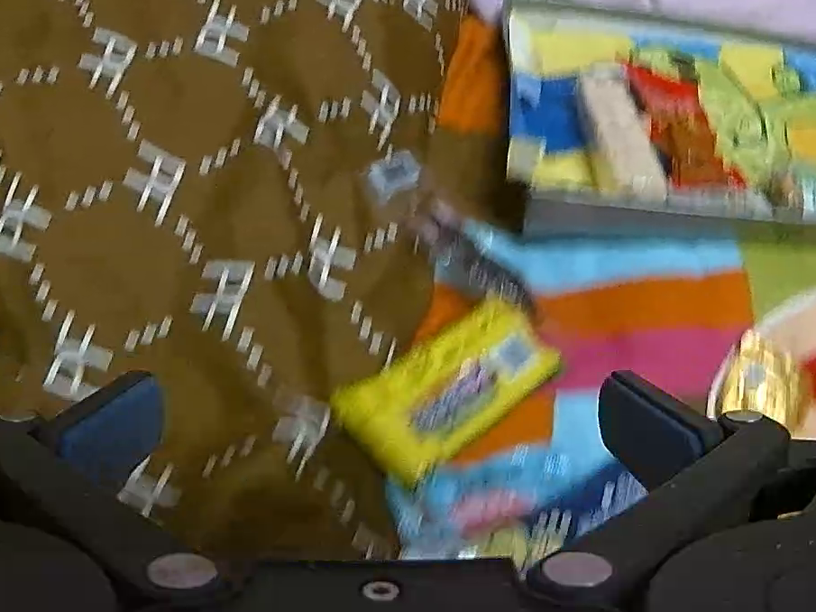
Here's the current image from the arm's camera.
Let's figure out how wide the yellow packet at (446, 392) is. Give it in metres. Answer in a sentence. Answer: In reality, the yellow packet at (446, 392) is 0.05 m wide.
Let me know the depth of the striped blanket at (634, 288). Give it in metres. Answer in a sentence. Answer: The striped blanket at (634, 288) appears at a camera distance of 0.37 m.
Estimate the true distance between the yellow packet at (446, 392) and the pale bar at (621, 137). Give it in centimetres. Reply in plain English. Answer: Straight-line distance, the yellow packet at (446, 392) to the pale bar at (621, 137): 20 cm.
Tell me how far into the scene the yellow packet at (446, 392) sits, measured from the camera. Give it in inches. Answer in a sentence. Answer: The distance from the camera to the yellow packet at (446, 392) is 12 in.
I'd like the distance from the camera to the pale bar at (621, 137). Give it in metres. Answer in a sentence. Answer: From the viewpoint of this photo, the pale bar at (621, 137) is 0.40 m away.
